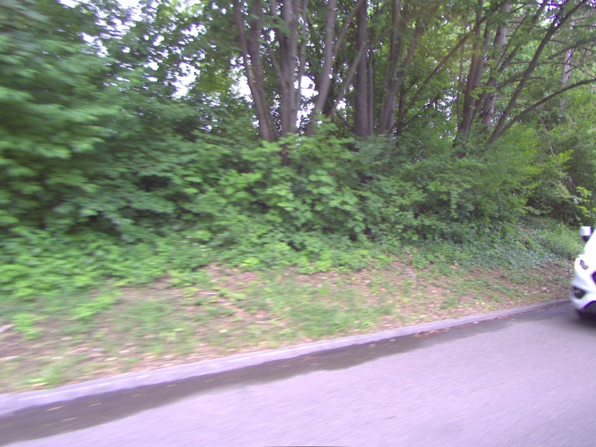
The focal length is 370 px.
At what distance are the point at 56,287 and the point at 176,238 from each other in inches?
69.0

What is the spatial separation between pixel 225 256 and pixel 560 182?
12658mm

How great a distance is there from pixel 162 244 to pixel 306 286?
2.27 metres

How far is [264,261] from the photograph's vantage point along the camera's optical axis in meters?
6.04

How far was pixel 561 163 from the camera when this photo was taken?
14.0m

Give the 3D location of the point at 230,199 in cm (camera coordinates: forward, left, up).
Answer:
(640, 118, 41)

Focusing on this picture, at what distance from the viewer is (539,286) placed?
7.85m

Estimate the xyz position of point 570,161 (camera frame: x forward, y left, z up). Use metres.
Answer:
(13.89, -10.57, 2.31)

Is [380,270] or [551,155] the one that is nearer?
[380,270]

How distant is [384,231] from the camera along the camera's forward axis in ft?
27.0

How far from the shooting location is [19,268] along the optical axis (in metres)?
4.26

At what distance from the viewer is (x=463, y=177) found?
9.10 m

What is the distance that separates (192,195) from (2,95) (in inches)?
120

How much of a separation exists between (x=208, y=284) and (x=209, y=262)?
0.54 meters

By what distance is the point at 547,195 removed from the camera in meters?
12.3

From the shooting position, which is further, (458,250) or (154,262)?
(458,250)

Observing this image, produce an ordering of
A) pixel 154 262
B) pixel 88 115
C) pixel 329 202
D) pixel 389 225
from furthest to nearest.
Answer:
pixel 389 225
pixel 329 202
pixel 154 262
pixel 88 115

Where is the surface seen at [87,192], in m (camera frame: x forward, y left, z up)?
(4.81, 2.70, 0.39)

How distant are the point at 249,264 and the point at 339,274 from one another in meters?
1.58

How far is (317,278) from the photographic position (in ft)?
20.2

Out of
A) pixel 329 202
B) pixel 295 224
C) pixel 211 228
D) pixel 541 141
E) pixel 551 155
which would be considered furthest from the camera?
pixel 541 141

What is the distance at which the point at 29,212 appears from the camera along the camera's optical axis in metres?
4.92

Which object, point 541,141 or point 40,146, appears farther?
point 541,141
